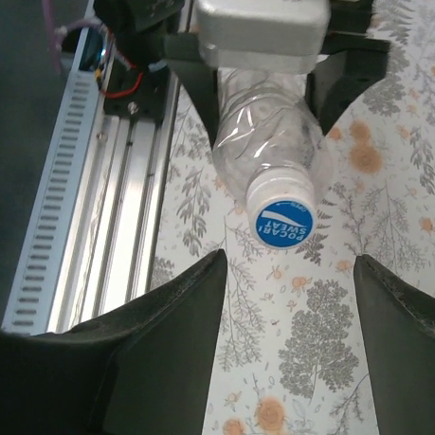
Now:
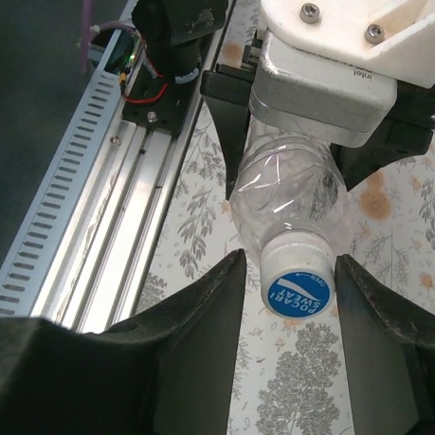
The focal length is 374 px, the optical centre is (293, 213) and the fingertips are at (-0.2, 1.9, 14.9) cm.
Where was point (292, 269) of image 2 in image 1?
[273, 200]
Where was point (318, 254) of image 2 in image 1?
[296, 184]
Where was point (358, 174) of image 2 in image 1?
[332, 114]
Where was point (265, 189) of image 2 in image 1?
[241, 139]
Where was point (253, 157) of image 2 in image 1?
[227, 114]
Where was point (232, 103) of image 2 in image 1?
[193, 62]
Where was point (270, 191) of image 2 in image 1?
[246, 139]
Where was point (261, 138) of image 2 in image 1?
[232, 97]
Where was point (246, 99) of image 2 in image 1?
[197, 49]
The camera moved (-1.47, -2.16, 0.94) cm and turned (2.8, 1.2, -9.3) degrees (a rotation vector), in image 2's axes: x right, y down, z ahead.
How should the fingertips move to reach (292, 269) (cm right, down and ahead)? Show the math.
Match in image 1: (273, 200)
Lens distortion: small
With the camera's turn undone = (273, 200) rotated by (-2.8, -1.2, 9.3) degrees = (266, 215)
Disparity in y = 215 − 269 = -54 px
Pixels from centre = 215 − 213 = 2 px
Depth = (focal length × move down − pixels from centre × move ahead) / disparity = (374 × (-2.16) − 2 × 0.94) / (-54) = (-807.84 − 1.88) / (-54) = -809.72 / (-54) = 15.0 cm
Right of the camera = (x − centre x) × depth / focal length = (292 − 293) × 15.0 / 374 = 0.0 cm
Down from the camera = (y − centre y) × depth / focal length = (269 − 213) × 15.0 / 374 = 2.2 cm
From the fingertips = (right, down, depth) − fingertips = (0.0, 2.2, 15.0) − (-0.2, 1.9, 14.9) = (0.2, 0.3, 0.1) cm
Between the fingers? yes
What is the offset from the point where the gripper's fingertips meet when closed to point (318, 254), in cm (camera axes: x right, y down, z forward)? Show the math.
Match in image 1: (296, 184)
Lens distortion: small
With the camera's turn undone = (296, 184) rotated by (-2.8, -1.2, 9.3) degrees = (291, 202)
Disparity in y = 202 − 254 = -52 px
Pixels from centre = 202 − 213 = -11 px
Depth = (focal length × move down − pixels from centre × move ahead) / disparity = (374 × (-2.16) − (-11) × 0.94) / (-52) = (-807.84 − (-10.34)) / (-52) = -797.5 / (-52) = 15.3 cm
Right of the camera = (x − centre x) × depth / focal length = (318 − 293) × 15.3 / 374 = 1.0 cm
Down from the camera = (y − centre y) × depth / focal length = (254 − 213) × 15.3 / 374 = 1.7 cm
From the fingertips = (right, down, depth) − fingertips = (1.0, 1.7, 15.3) − (-0.2, 1.9, 14.9) = (1.2, -0.2, 0.4) cm
Between the fingers? yes
